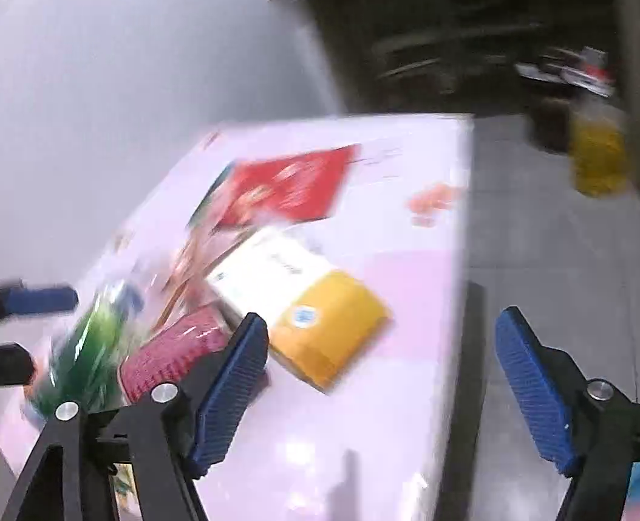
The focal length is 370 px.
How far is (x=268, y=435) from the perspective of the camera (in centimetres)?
22.1

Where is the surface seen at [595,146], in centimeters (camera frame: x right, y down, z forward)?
(68.6, -27.6, 71.9)

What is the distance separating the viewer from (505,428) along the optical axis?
55.9cm

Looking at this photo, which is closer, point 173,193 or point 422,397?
point 422,397

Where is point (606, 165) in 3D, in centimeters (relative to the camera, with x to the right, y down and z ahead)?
(73.3, -23.2, 73.0)

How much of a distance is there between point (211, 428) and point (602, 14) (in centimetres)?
149.3

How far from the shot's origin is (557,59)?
0.818 m

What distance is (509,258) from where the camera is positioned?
0.807m

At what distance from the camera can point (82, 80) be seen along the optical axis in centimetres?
51.9

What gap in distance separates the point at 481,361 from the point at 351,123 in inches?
20.19

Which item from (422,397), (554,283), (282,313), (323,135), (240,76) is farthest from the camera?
(240,76)

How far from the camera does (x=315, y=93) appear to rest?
4.002 feet

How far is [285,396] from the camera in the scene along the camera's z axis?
0.238 meters

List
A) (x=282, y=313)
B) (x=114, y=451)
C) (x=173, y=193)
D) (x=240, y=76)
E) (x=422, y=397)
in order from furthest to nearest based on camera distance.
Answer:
(x=240, y=76) > (x=173, y=193) > (x=282, y=313) > (x=422, y=397) > (x=114, y=451)

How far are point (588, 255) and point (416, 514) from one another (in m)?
0.801

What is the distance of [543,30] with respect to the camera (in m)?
0.930

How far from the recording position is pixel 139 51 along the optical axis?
617mm

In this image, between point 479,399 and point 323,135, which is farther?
point 479,399

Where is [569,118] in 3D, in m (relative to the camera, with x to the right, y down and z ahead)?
(0.708, -0.399, 0.837)

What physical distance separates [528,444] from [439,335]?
0.488m

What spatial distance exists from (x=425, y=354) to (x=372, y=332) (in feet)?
0.131

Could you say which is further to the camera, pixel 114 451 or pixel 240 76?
pixel 240 76

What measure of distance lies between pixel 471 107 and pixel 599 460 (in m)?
1.607
